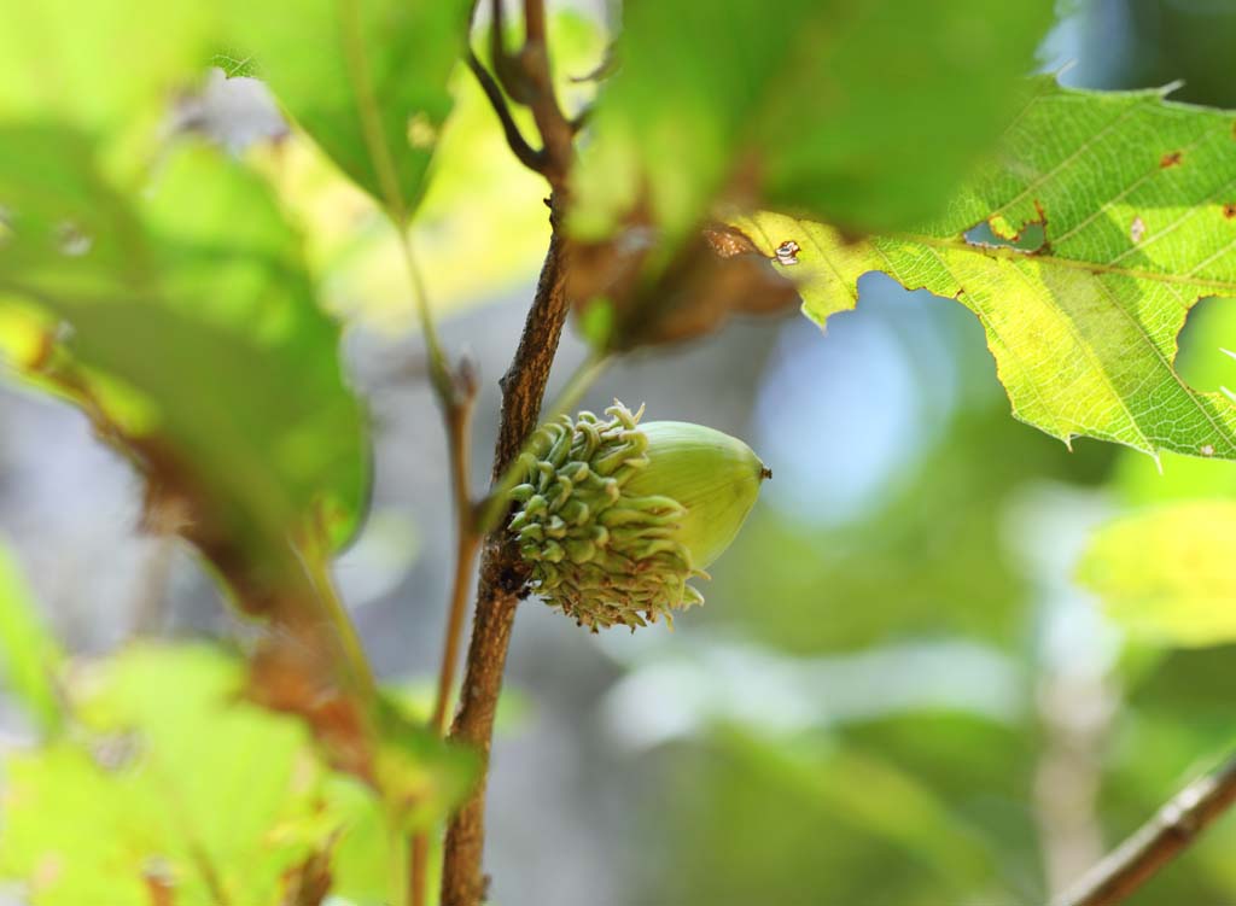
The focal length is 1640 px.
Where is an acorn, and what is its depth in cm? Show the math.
Location: (628, 512)
Edges: (519, 551), (762, 462)
Span in pixels = √((762 - 519)² + (551 - 462)²) = 259 px
Actual span ≈ 3.0 cm
Distance from the camera = focal length · actual span / span in pixels = 1640 · 3.0 / 259 = 19.0 cm
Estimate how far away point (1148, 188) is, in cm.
17.9
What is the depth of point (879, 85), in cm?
13.2
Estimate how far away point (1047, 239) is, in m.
0.183
